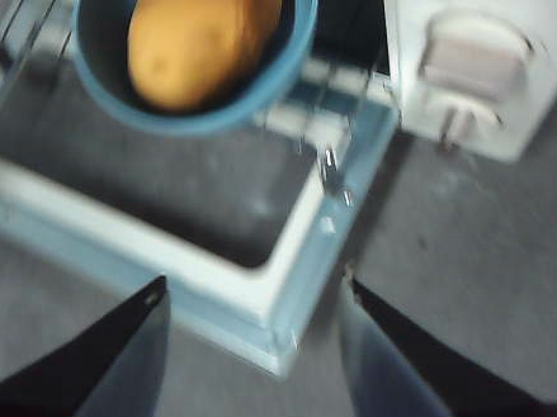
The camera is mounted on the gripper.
Sweeping your eyes across from the left edge, would the blue bowl at pixel [94, 44] be seen after or before the midpoint?
A: before
B: after
Answer: A
Starting above the oven at pixel [499, 19], does the gripper need to move right in the image to reach the potato at pixel [201, 20]?
A: no
B: yes
Answer: A
Which would survive longer if the image were gradually cropped from the right: the potato at pixel [201, 20] or the oven at pixel [499, 19]?
A: the potato
B: the oven
Answer: A
